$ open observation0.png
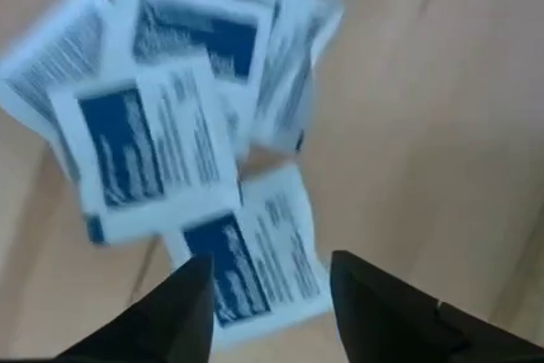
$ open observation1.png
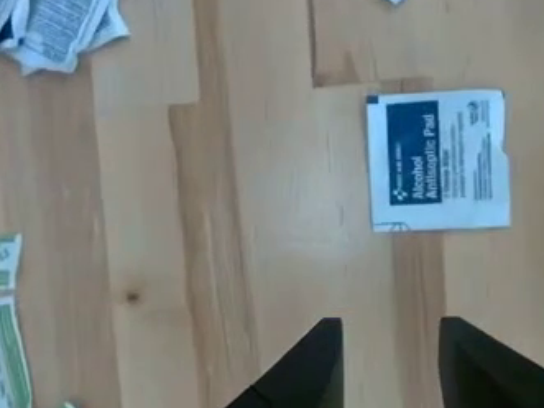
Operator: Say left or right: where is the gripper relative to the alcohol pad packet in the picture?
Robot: left
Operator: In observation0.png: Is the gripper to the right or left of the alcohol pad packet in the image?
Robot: right
